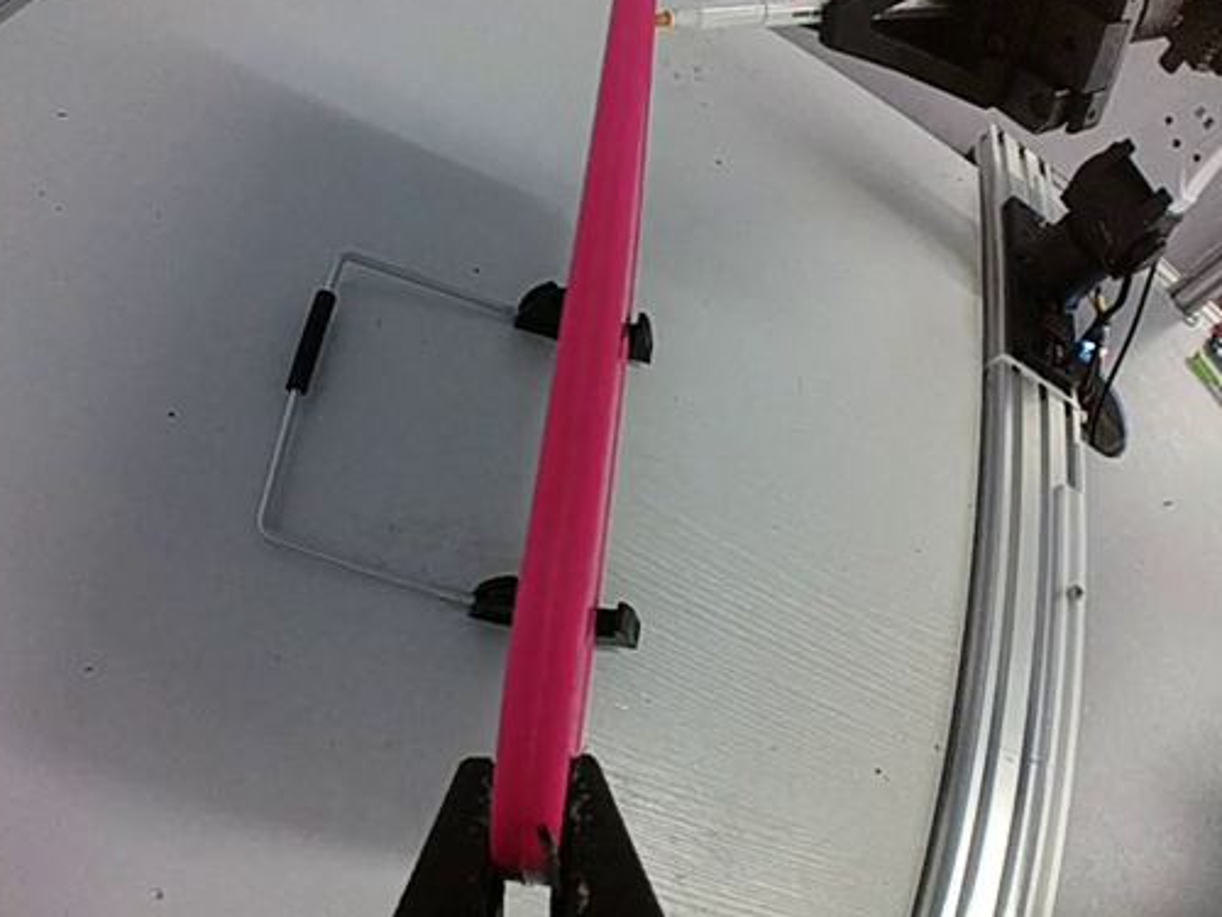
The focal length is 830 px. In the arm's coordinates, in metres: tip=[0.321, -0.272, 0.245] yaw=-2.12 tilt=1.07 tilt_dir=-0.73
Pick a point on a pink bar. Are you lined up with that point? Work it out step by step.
Pink bar: pixel (543, 693)
Going straight down, the gripper lands at: (350, 831)
Gap right in the picture ~ -0.010 m (measured parallel to the ground, though from here the point appears right of the landing spot)
Gap up in the picture ~ 0.005 m
Picture right, in the arm's axes = (cos(yaw), sin(yaw)) = (cos(-2.12), sin(-2.12)) = (-0.522, -0.853)
Picture up, in the arm's axes = (-sin(yaw), cos(yaw)) = (0.853, -0.522)
Move = gap right * picture right + gap up * picture up = -0.010 * (-0.522, -0.853) + 0.005 * (0.853, -0.522) = (0.009, 0.006) m
Target = tip + move = (0.321, -0.272) + (0.009, 0.006) = (0.330, -0.266) m
Distance to move = sqrt(0.009**2 + 0.006**2) = 0.011 m
Lined up (within 0.02 m)? 0.011 < 0.02, so yes
